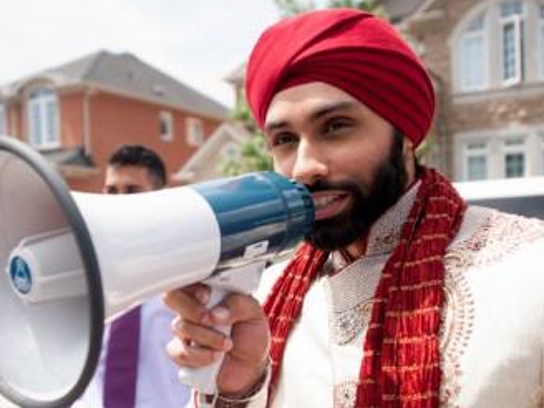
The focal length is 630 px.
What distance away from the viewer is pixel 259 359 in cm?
120

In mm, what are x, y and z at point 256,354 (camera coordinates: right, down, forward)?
(-30, 287, 1182)

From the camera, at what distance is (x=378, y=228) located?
1345mm

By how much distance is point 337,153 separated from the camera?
124 centimetres

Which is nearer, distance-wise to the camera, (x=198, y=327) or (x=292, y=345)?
(x=198, y=327)

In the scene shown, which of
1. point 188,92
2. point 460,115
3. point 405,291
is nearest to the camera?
point 405,291

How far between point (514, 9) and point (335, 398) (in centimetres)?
1578

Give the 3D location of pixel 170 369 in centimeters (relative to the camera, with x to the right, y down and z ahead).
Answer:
(-41, 67, 246)

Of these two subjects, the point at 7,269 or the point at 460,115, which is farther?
the point at 460,115

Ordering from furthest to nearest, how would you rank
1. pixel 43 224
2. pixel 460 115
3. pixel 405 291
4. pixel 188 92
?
pixel 188 92 > pixel 460 115 > pixel 405 291 > pixel 43 224

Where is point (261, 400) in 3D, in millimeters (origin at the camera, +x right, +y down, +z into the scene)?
(-21, 391, 1227)

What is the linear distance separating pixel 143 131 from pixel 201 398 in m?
24.8

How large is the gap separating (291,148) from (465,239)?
0.38 m

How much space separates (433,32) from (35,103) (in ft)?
49.4

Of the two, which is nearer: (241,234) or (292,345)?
(241,234)

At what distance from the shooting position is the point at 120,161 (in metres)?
2.91

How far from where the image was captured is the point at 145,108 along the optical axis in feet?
83.5

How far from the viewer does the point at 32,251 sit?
94 centimetres

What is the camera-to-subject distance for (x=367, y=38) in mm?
1279

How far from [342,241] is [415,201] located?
19 cm

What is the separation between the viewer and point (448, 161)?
15.6 m

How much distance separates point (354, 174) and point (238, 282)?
1.05ft

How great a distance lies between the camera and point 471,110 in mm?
15575
